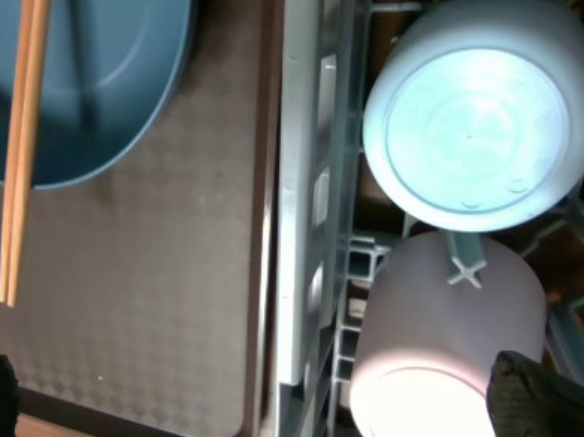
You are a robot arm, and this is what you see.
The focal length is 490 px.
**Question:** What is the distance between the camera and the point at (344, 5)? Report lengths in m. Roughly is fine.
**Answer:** 0.16 meters

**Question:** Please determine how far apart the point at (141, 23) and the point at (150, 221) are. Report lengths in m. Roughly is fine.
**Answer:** 0.11 meters

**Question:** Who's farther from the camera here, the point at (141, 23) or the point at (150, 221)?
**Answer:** the point at (150, 221)

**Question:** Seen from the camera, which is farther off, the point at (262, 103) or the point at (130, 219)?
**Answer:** the point at (130, 219)

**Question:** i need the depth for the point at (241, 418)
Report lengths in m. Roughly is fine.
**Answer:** 0.33 meters

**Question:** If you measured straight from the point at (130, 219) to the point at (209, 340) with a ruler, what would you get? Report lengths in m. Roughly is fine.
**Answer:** 0.09 meters

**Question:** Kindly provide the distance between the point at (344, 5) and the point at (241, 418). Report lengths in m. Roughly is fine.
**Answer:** 0.27 meters

